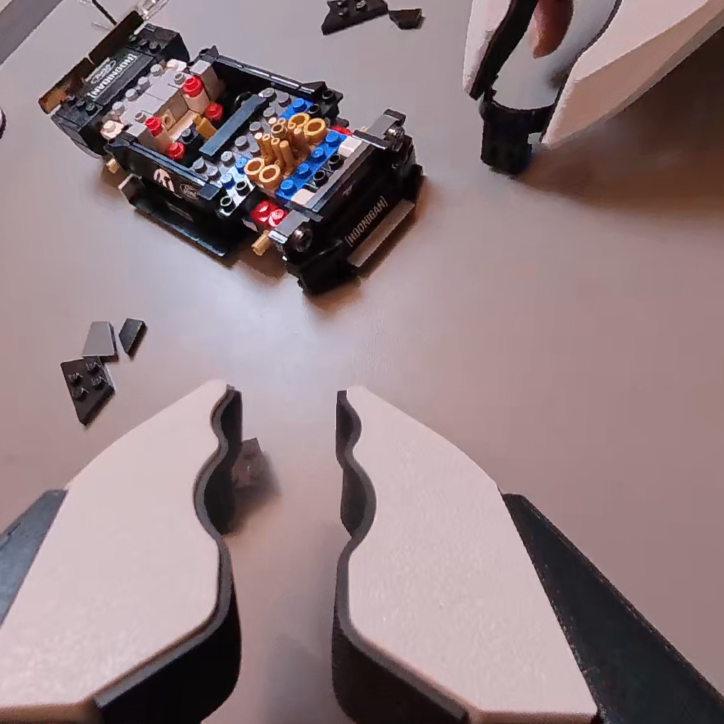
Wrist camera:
Q: Can you tell how far point x=355, y=233 is from the camera?
A: 21.3 cm
Q: Can you tell how far point x=495, y=163 is from the camera?
A: 22.0 cm
Q: Can you tell how far point x=313, y=715 is from the camera?
A: 14.1 cm
